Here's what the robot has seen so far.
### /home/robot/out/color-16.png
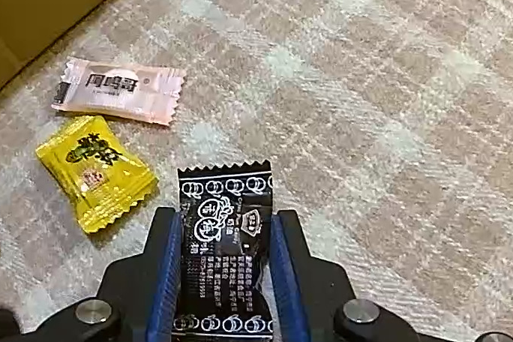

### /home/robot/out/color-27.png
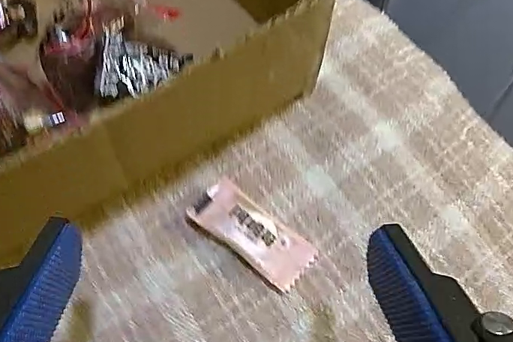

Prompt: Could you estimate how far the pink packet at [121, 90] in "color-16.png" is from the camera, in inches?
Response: The pink packet at [121, 90] in "color-16.png" sits about 6.4 inches away.

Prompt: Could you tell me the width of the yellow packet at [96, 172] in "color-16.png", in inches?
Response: Roughly 1.0 inches.

